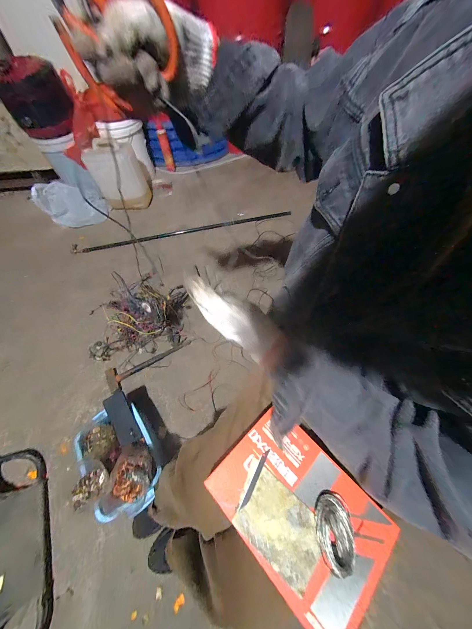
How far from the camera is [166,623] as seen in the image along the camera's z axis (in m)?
0.600

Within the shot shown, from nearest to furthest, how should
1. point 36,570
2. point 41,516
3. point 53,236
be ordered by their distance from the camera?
point 36,570 → point 41,516 → point 53,236

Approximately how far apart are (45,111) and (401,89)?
5.283 ft

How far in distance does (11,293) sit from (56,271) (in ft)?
0.682

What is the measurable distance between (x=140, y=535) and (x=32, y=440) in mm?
510

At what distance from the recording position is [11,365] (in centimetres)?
93.5

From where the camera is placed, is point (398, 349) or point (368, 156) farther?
point (398, 349)

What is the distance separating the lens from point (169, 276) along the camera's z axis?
1.096 m

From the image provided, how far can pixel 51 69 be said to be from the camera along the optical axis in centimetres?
101.1

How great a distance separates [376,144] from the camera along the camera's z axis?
0.213 metres

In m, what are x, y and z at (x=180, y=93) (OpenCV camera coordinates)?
(-0.065, -0.261, 0.257)

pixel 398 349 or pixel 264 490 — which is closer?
pixel 398 349

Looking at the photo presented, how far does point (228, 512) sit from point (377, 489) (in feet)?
0.598

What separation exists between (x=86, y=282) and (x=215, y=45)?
124.5 centimetres

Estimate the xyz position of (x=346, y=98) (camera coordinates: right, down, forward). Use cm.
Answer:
(12.6, -24.6, 24.8)

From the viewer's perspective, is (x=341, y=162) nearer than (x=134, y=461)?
Yes

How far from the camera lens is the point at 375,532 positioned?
275 millimetres

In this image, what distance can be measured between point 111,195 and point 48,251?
1.620 feet

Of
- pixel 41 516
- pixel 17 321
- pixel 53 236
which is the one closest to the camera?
pixel 41 516

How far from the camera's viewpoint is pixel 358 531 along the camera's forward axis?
0.276 meters

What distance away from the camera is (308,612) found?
0.240 m

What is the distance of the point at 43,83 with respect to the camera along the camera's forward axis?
39.68 inches

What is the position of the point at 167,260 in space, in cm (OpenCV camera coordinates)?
(-36.1, -28.4, 115.5)
